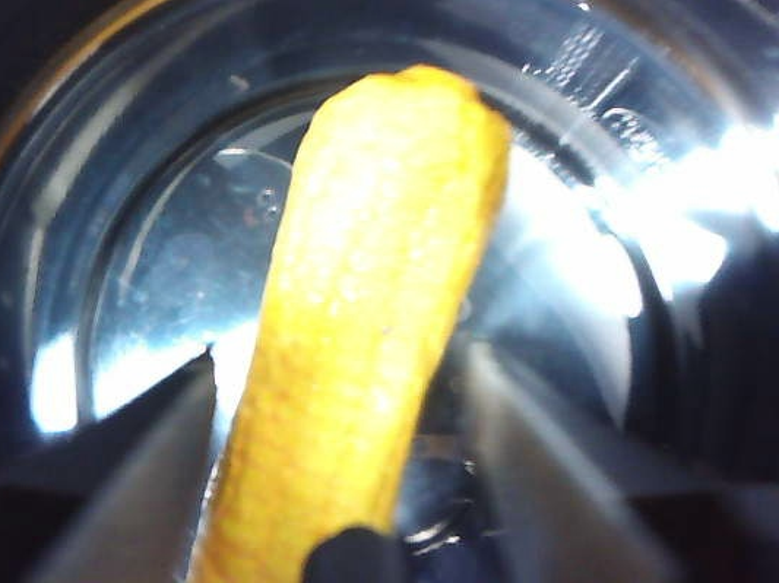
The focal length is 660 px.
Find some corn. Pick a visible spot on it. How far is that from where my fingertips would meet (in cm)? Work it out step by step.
Where the fingertips would meet: at (347, 357), depth ≈ 13.4 cm
Corn: at (402, 158), depth ≈ 10.4 cm
Forward = object depth - fingertip depth = 10.4 - 13.4 = -3.0 cm
Right of the fingertips ≈ 0.9 cm
Down from the fingertips ≈ -3.7 cm
Straight-line distance = √(forward² + right² + down²) = √((-3.0)² + 0.9² + (-3.7)²) = 4.8 cm
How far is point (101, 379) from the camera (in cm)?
16.0
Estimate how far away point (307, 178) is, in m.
0.110
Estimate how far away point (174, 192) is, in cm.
16.2
